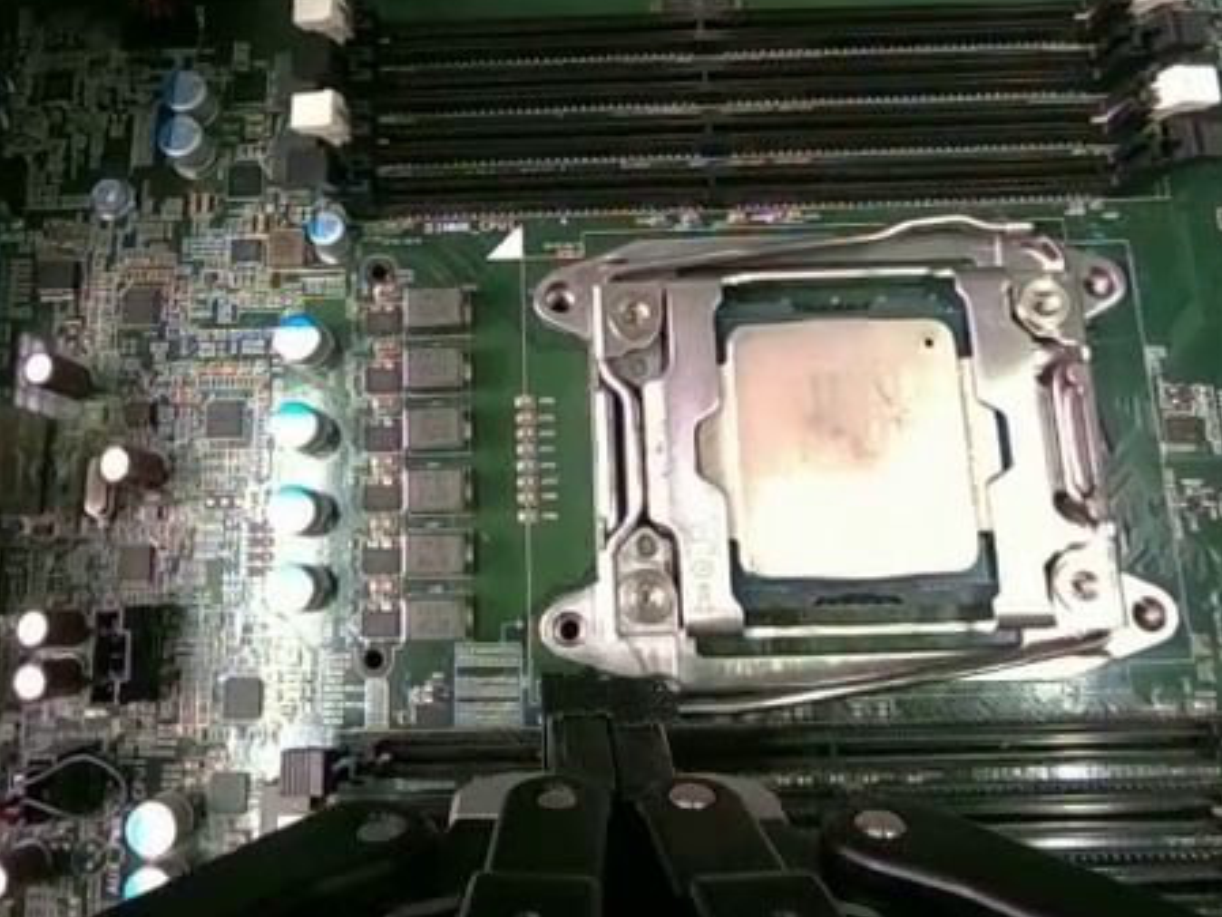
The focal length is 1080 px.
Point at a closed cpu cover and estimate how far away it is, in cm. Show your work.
Pixel: (657, 439)
Edge pixels: (829, 240), (864, 693)
Size in pixels = √((864 − 829)² + (693 − 240)²) = 454 px
Physical size ≈ 7.5 cm
Distance = focal length × physical size ÷ size in pixels = 1080 × 7.5 ÷ 454 = 17.8 cm
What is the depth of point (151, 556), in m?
0.18
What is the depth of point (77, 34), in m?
0.21
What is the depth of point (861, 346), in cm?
17.8
